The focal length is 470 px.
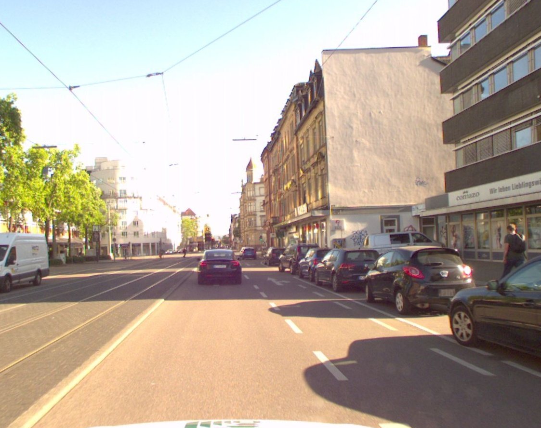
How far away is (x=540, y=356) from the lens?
225 inches

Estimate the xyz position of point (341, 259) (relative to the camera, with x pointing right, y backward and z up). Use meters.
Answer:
(2.22, -15.67, -1.49)

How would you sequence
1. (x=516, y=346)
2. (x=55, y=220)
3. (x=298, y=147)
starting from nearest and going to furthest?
(x=516, y=346), (x=298, y=147), (x=55, y=220)

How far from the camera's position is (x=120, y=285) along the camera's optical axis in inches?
758

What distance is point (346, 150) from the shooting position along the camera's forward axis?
3584cm

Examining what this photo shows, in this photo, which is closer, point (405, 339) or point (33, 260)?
point (405, 339)

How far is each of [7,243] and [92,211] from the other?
52.6 metres

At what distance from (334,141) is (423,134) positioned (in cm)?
660

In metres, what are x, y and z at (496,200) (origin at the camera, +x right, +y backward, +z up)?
(10.17, -22.91, 0.54)

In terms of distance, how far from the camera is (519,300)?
245 inches

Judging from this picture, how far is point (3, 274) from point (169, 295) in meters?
9.10

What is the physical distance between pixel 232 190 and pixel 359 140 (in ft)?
86.8

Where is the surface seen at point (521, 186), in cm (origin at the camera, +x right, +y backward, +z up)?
(1055, -2149, 110)

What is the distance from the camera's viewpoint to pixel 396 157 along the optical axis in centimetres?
3626

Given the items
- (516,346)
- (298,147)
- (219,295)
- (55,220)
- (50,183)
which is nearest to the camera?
(516,346)

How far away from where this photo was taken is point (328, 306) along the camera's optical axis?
40.7 feet

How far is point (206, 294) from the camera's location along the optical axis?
50.0 feet

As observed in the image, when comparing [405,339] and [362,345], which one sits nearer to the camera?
[362,345]

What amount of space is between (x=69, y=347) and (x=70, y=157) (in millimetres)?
53241

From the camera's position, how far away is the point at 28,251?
2139 centimetres

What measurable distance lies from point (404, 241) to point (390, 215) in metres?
7.99

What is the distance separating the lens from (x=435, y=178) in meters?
36.5

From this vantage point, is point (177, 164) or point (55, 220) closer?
point (177, 164)
